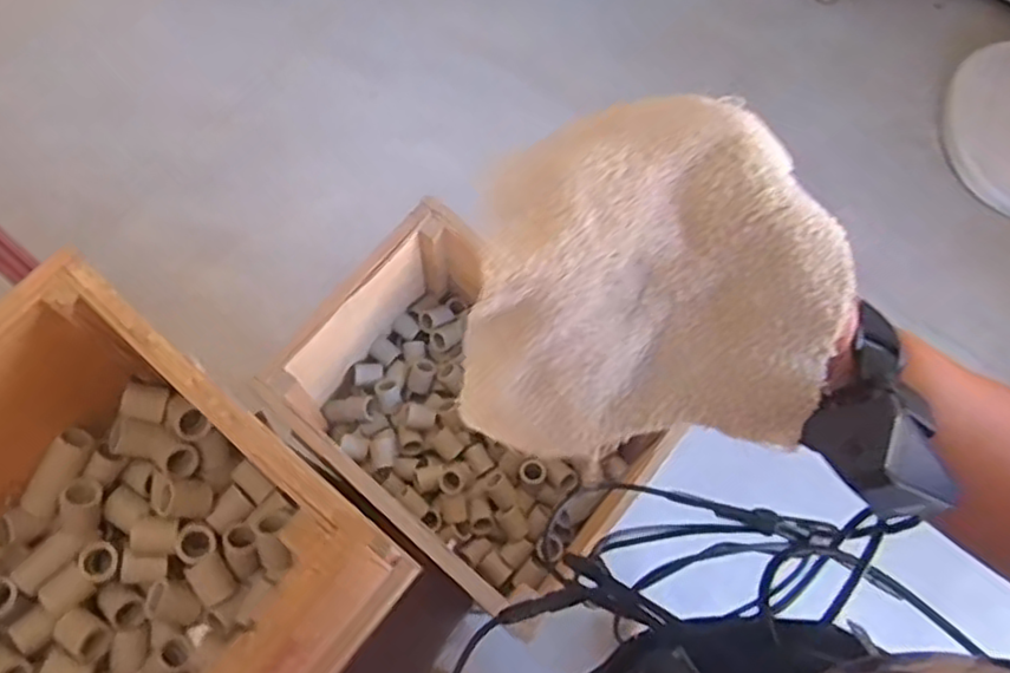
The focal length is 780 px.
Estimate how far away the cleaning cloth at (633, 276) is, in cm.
30.5
